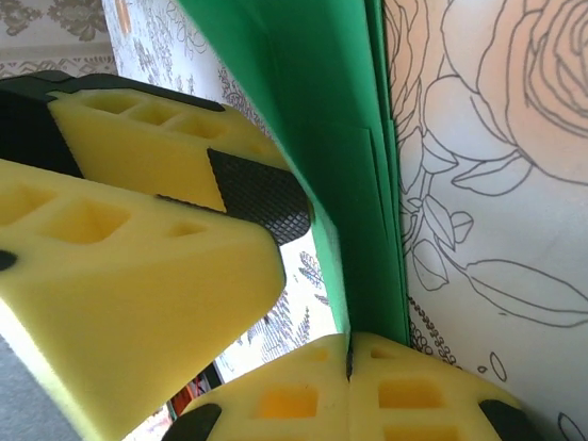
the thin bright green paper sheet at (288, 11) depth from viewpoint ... 0.084 meters
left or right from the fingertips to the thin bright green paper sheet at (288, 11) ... Left
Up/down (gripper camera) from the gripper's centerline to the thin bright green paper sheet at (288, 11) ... Up
